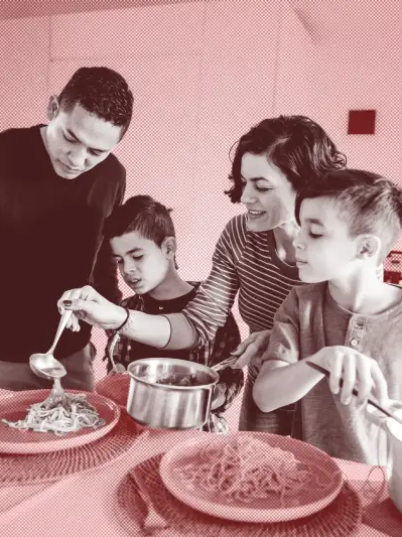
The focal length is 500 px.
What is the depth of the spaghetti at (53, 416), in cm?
92.0
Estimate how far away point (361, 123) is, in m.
3.271
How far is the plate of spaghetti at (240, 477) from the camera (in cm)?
75.6
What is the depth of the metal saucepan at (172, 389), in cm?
85.7
